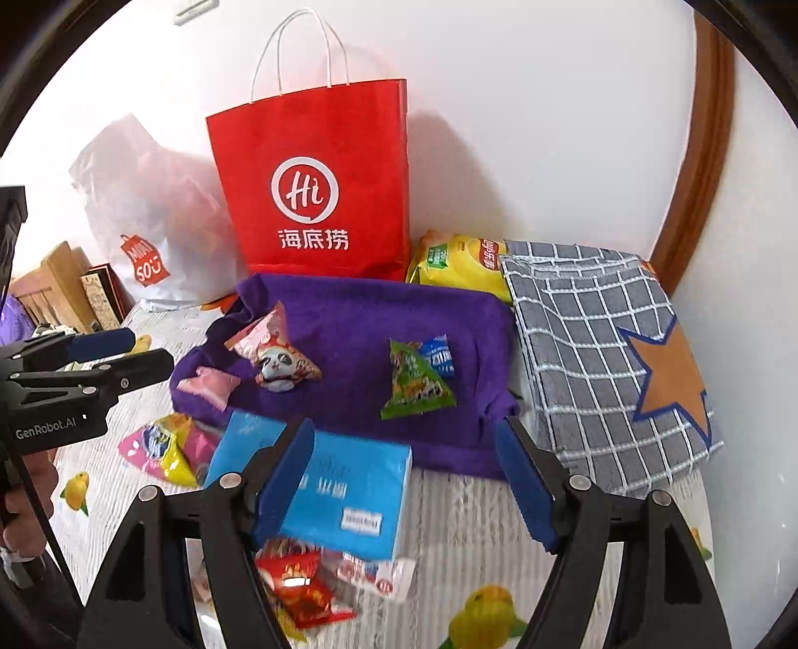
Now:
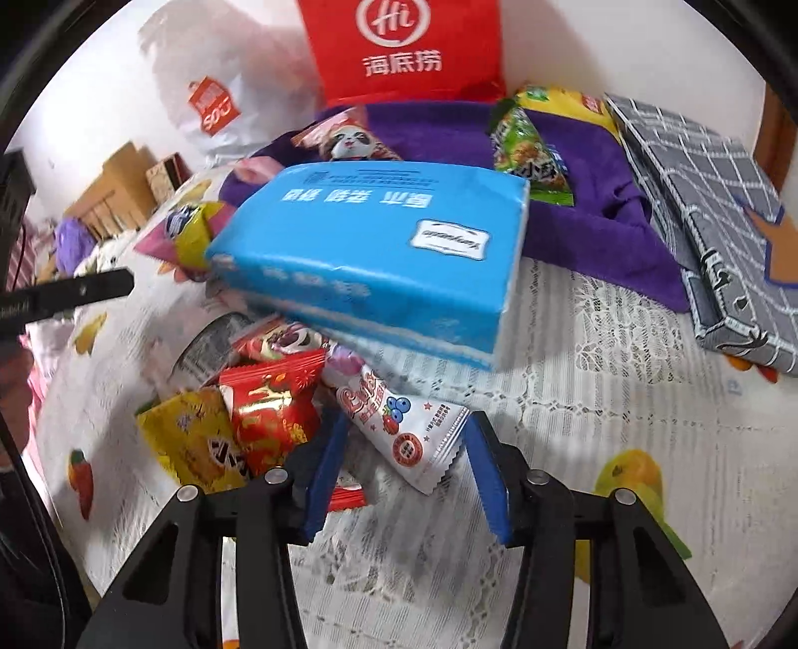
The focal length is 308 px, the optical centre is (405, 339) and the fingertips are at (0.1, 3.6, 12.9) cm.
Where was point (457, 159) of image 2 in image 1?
[364, 362]
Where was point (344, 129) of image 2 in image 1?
[269, 351]
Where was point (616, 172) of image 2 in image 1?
[493, 375]
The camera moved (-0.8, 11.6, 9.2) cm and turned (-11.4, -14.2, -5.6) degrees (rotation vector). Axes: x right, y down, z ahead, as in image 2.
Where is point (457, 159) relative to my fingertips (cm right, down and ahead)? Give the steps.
Same point in image 1: (364, 362)
Lens distortion: too large to triangulate
Depth by eye ≈ 24.1 cm
Right of the camera ≈ 4.7 cm
Down from the camera ≈ -16.3 cm
From the fingertips = (right, down, depth) - fingertips = (4.7, -16.3, 24.1) - (0.1, 3.6, 12.9) = (4.6, -19.9, 11.2) cm
Between the fingers? no
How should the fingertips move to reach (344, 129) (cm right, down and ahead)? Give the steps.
Same point in image 1: (269, 351)
Lens distortion: too large to triangulate
Depth by eye ≈ 20.7 cm
Right of the camera ≈ -5.0 cm
Down from the camera ≈ -17.3 cm
From the fingertips = (right, down, depth) - fingertips = (-5.0, -17.3, 20.7) - (0.1, 3.6, 12.9) = (-5.1, -20.9, 7.8) cm
Between the fingers? no
